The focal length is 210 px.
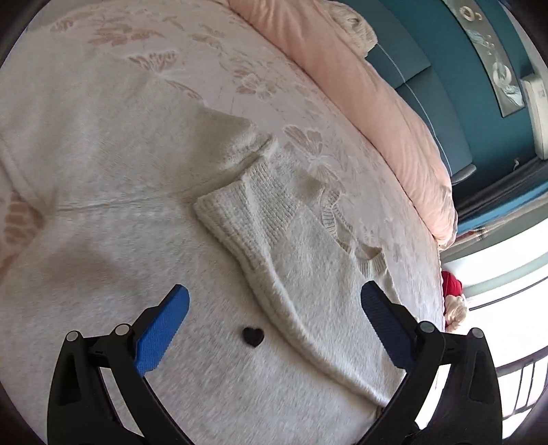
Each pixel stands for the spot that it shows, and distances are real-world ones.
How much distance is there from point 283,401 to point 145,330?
0.489 ft

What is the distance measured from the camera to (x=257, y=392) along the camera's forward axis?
5.01 inches

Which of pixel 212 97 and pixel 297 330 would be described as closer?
pixel 297 330

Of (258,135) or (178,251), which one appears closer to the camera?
(178,251)

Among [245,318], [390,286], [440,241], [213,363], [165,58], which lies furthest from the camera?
[440,241]

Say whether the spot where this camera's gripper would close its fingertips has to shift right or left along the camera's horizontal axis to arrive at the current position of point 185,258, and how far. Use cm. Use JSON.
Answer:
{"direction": "left", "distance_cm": 6.5}

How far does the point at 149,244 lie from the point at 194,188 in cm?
6.2

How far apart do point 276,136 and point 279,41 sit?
1.412ft

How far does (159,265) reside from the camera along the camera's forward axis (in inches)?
5.12

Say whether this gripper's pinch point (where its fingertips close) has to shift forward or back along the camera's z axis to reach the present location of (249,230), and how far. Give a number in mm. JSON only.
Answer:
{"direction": "forward", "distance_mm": 45}

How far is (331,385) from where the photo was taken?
175 millimetres

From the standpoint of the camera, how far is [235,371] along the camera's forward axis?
4.96 inches

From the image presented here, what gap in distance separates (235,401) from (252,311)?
7.8 centimetres

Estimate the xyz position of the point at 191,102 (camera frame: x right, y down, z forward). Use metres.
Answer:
(-0.091, -0.132, 0.194)

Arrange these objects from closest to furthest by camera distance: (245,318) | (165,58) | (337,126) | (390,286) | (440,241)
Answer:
(245,318) → (165,58) → (390,286) → (337,126) → (440,241)

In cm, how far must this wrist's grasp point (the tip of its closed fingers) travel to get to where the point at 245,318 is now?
5.4

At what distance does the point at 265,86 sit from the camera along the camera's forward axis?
31.1 centimetres

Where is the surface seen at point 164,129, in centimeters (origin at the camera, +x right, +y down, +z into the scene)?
(-10.2, -8.7, 16.4)

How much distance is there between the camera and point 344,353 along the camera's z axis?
209 millimetres

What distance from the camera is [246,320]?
156 millimetres

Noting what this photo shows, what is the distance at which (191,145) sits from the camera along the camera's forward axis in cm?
18.0

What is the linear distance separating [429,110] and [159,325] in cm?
176.6

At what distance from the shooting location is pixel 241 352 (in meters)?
0.138

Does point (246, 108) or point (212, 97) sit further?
point (246, 108)

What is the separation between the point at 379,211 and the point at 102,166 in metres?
0.498

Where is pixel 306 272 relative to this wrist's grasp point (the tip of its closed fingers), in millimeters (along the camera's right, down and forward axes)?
(36, 19, 90)

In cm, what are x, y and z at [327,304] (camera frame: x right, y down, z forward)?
(6.3, 9.5, 22.5)
